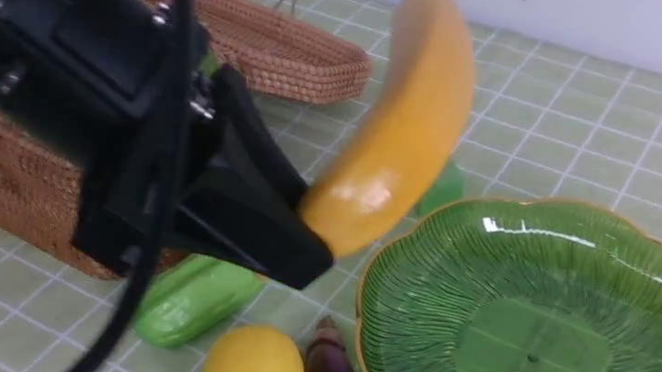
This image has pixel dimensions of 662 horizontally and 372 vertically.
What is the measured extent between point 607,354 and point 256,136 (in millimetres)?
362

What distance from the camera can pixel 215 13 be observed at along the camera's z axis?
867 millimetres

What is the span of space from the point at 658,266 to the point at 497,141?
206 mm

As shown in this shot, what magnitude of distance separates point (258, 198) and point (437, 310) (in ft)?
1.106

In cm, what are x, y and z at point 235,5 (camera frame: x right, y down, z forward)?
(-9.7, -18.3, 86.6)

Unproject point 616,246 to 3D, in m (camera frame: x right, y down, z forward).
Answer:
(0.205, 0.044, 0.604)

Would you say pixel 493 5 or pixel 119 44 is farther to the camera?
pixel 493 5

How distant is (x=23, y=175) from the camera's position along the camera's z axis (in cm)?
58.6

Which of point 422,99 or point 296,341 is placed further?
point 296,341

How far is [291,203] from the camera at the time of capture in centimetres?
32.0

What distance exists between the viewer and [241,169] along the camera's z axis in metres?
0.279

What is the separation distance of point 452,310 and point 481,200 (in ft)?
0.289

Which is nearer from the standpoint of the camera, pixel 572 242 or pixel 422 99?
pixel 422 99

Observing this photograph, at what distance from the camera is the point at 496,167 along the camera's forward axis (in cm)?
72.6

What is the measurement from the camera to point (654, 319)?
0.582 meters

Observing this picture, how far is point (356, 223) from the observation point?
0.300 metres

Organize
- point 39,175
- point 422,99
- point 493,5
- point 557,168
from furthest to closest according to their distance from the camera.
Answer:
point 493,5
point 557,168
point 39,175
point 422,99

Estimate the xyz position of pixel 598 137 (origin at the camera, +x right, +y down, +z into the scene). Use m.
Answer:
(0.238, -0.043, 0.755)

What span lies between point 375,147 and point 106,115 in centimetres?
9.3

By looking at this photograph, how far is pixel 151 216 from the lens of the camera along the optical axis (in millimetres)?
255

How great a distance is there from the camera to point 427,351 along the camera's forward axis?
0.570 meters

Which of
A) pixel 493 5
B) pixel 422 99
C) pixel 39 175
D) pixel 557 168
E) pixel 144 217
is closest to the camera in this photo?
pixel 144 217

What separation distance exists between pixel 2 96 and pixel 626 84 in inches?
26.67
